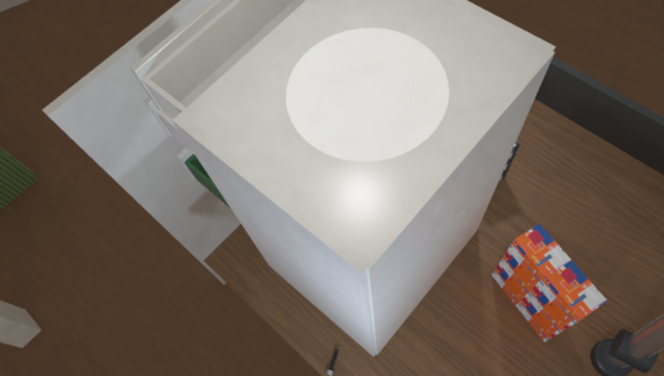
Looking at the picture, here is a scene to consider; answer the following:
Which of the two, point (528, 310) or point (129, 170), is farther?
point (129, 170)

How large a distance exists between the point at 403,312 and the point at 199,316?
1.12 metres

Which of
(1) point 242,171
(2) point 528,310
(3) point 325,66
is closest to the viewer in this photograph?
(1) point 242,171

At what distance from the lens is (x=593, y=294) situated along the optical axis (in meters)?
0.89

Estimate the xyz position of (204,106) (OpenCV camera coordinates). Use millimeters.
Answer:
(-162, -104, 661)

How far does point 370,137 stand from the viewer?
24.17 inches

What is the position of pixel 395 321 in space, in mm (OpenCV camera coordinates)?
(123, 258, 1004)

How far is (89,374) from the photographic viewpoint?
1.86 meters

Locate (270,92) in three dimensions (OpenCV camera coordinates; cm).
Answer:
(-7.8, -12.1, 66.1)

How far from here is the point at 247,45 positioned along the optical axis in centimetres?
85.2

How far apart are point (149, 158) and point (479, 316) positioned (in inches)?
32.47

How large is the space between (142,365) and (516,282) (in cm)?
139.9

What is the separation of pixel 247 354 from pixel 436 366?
3.110ft

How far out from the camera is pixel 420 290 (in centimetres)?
102.4

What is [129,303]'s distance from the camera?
196.3 cm

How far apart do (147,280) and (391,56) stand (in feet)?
5.37

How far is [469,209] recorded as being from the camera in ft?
2.90

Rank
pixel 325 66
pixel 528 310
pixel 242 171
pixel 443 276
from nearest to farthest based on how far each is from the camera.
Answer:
pixel 242 171, pixel 325 66, pixel 528 310, pixel 443 276

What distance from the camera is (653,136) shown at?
1.15m

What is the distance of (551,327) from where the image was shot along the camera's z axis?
3.297ft

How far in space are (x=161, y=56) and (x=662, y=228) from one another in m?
1.10

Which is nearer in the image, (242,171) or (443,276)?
(242,171)
